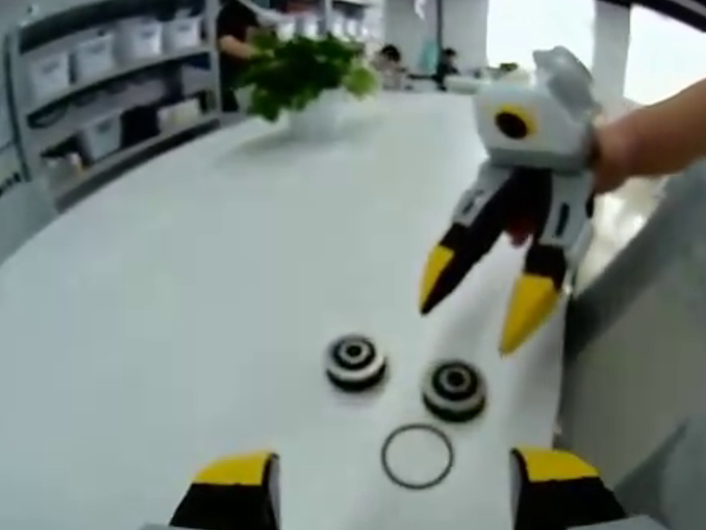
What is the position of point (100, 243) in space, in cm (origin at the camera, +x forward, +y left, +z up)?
(49.1, 46.4, 5.2)

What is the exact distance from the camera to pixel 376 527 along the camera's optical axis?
0.472 feet

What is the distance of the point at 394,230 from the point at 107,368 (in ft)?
1.158

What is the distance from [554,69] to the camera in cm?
15.4

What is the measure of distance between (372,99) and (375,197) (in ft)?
3.746

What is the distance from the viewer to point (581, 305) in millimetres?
265

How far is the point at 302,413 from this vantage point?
0.696ft

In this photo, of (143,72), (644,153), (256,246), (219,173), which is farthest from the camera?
(143,72)

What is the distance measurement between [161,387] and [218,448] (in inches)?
3.32

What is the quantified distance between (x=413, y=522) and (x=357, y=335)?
0.443ft

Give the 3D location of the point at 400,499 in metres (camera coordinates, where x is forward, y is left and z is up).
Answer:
(0.157, -0.024, -0.132)

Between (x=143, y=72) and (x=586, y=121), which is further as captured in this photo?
(x=143, y=72)

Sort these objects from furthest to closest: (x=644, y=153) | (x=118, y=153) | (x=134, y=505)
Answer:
(x=118, y=153) → (x=644, y=153) → (x=134, y=505)

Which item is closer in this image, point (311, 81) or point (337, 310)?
point (337, 310)

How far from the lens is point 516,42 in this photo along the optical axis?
358.8 centimetres

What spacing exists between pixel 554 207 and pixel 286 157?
62.1 cm

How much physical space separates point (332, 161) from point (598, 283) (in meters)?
0.526

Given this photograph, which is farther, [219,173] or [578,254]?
[219,173]

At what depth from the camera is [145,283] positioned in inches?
14.34

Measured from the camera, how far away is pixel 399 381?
227 millimetres

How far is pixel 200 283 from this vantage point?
0.350 meters

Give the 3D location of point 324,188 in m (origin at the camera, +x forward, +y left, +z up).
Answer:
(0.532, 0.047, 0.124)

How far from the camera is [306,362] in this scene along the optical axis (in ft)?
0.816
